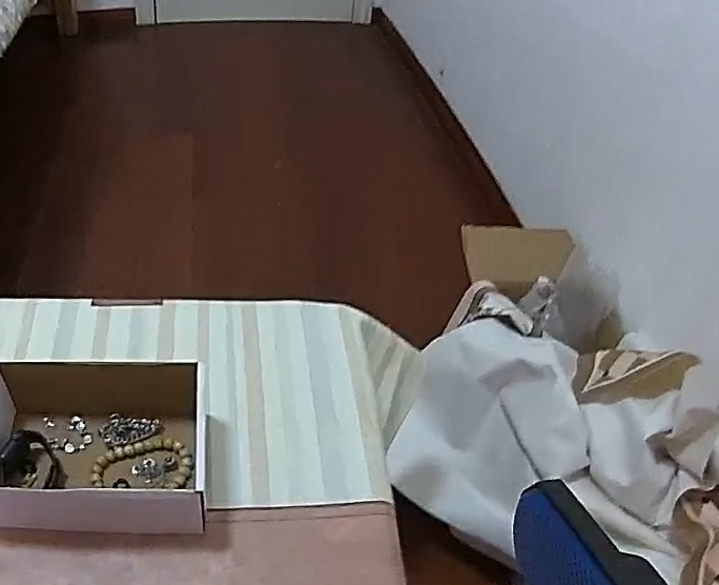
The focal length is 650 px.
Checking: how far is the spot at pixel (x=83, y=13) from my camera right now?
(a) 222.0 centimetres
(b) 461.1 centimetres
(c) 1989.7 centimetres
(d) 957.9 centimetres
(a) 222.0 centimetres
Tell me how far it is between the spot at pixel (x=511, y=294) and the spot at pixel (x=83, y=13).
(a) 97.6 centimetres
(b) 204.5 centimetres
(b) 204.5 centimetres
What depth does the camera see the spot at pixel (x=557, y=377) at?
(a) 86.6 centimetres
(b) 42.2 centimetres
(a) 86.6 centimetres
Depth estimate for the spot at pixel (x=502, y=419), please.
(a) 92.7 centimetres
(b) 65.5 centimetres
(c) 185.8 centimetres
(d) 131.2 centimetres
(a) 92.7 centimetres
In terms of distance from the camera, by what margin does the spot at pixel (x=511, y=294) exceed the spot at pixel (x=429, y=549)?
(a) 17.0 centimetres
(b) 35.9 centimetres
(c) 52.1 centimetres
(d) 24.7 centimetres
(a) 17.0 centimetres
